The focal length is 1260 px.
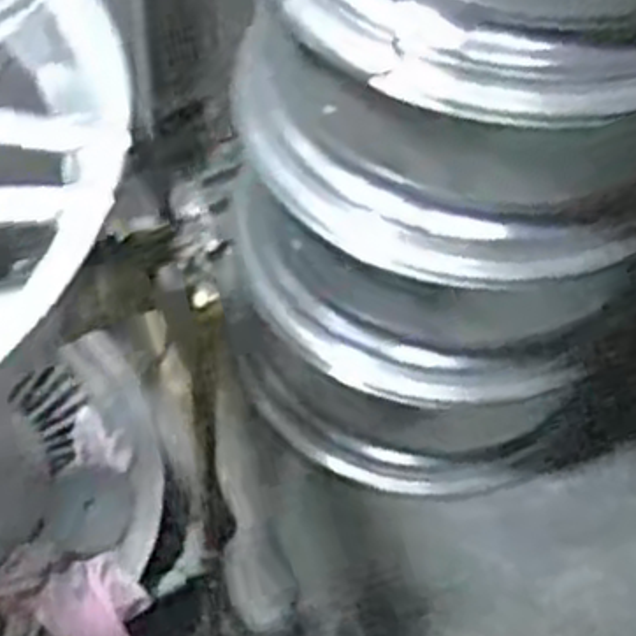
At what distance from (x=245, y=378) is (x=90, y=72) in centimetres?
75.5

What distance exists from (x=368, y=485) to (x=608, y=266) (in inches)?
14.97

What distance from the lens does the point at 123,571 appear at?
1123 mm

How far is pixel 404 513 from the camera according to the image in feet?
4.769

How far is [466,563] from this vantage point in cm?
141.3

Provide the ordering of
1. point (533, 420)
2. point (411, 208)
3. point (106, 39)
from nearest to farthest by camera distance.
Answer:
point (106, 39) < point (411, 208) < point (533, 420)

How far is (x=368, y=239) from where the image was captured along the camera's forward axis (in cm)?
120.0

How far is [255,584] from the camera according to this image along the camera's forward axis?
4.378 ft

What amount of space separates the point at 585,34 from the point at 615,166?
11.15 inches

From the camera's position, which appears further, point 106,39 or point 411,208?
point 411,208

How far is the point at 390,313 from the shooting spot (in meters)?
1.278

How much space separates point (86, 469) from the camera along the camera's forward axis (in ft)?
3.740

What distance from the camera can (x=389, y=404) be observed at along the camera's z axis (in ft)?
4.543

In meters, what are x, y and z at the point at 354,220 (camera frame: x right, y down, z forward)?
(0.034, -0.093, 1.187)

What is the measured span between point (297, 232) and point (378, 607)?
398 mm

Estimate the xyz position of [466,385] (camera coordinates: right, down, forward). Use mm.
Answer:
(154, 69, 1325)

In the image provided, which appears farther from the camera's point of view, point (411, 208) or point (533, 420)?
point (533, 420)

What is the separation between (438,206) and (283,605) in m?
0.460

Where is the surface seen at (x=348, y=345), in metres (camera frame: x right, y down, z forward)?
(0.032, 0.028, 1.317)

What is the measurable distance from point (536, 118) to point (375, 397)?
46.8 cm

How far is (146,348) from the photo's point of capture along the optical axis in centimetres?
112.0

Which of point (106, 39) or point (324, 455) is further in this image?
point (324, 455)

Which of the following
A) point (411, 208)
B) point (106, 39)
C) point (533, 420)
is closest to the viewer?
point (106, 39)
